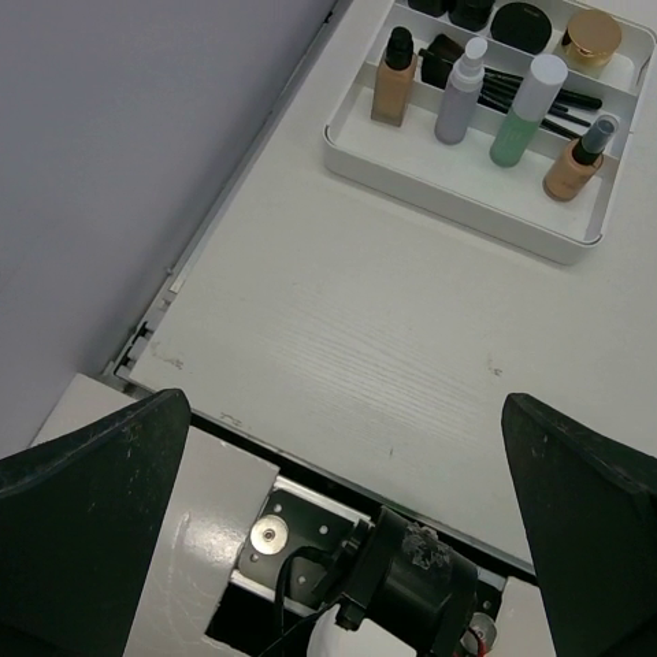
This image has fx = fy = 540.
**Looking at the gripper, is the small beige bottle at (396, 69) off to its left or its right?
Options: left | right**
right

**The green-white bottle at (549, 71) sideways from the fingers: how far?
Options: 14.7 cm left | 14.7 cm right**
14.7 cm right

**Exercise: find the lateral displacement from the fingertips to the white tray at (455, 181).
Options: 9.0 cm right | 9.0 cm left**
9.0 cm right

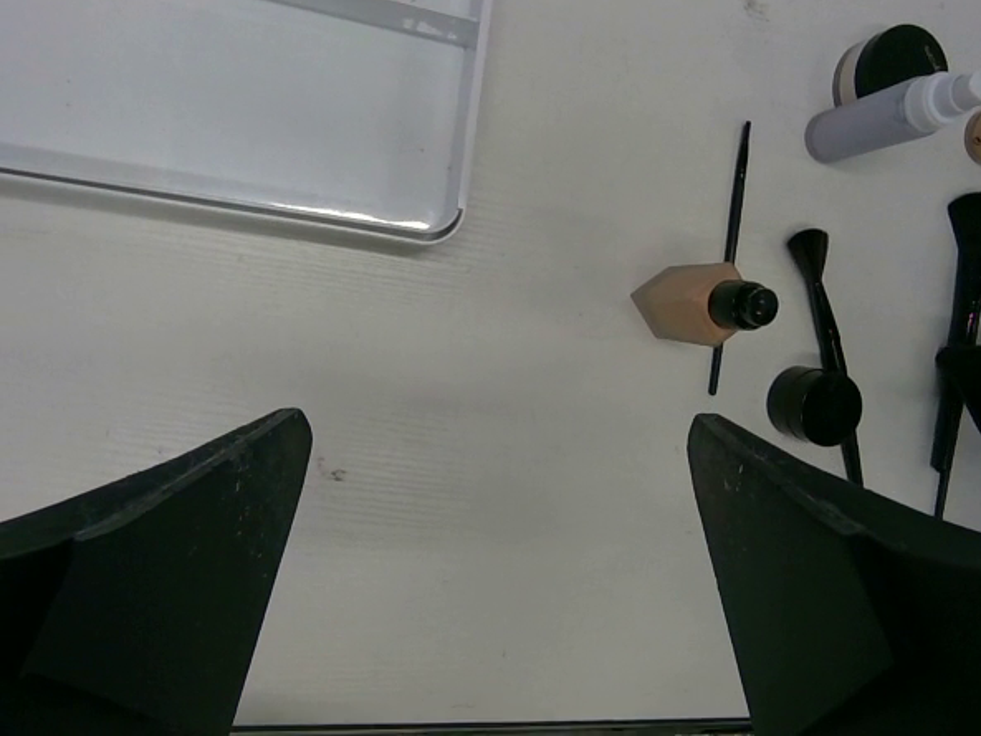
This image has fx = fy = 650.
**Looking at the gripper, is the black fan brush at (980, 215) off to its left or its right?
Options: right | left**
right

